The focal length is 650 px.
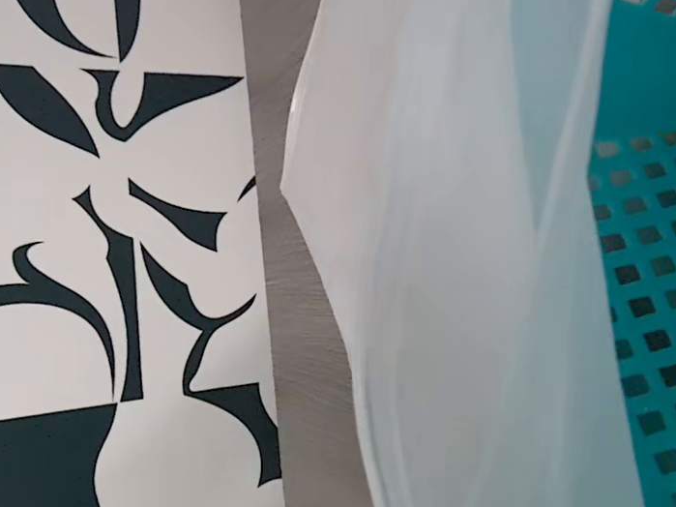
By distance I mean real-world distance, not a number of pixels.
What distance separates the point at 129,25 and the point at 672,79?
1.949 ft

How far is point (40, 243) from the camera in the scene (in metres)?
0.647

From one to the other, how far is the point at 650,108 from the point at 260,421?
586 millimetres

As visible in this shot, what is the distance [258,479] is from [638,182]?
0.604 meters

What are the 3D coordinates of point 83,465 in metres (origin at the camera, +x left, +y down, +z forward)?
(0.264, 0.206, 0.648)

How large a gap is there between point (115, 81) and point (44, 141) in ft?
0.311

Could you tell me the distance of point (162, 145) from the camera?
70.9 cm

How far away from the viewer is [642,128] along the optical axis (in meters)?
0.235

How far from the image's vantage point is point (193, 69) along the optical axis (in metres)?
0.728

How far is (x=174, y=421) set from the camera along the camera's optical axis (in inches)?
27.31

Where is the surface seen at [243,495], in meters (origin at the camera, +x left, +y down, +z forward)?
(0.111, 0.261, 0.722)

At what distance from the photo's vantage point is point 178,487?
0.689m

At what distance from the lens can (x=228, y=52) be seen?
0.746m

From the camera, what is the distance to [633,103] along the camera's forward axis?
0.235 m

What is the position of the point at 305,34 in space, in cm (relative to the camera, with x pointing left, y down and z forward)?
(2.9, -16.8, 56.4)

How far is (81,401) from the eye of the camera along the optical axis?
65.2 centimetres
